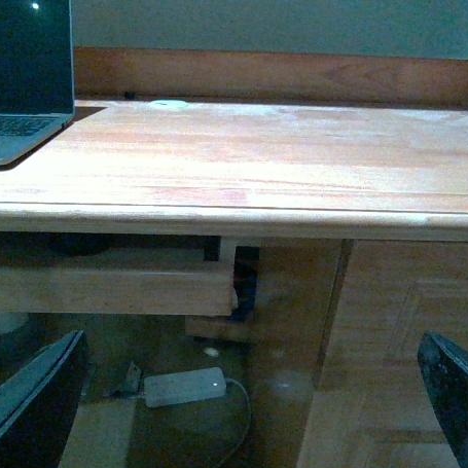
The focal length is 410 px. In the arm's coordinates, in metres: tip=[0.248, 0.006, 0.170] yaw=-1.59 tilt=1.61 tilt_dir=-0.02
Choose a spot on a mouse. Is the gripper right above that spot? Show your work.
Mouse: pixel (81, 245)
Spot straight below the gripper: below the image
Offset right in the image ≈ -0.115 m
Offset up in the image ≈ 0.222 m
Image right, in the arm's axes = (cos(yaw), sin(yaw)) = (cos(-1.59), sin(-1.59)) = (-0.019, -1.000)
Image up, in the arm's axes = (-sin(yaw), cos(yaw)) = (1.000, -0.019)
Move = offset right × image right + offset up × image up = -0.115 × (-0.019, -1.000) + 0.222 × (1.000, -0.019) = (0.224, 0.111) m
Target = tip + move = (0.248, 0.006) + (0.224, 0.111) = (0.472, 0.117) m
Distance to move = √(0.224² + 0.111²) = 0.250 m
Lined up (within 0.02 m)? 0.250 ≥ 0.02, so no
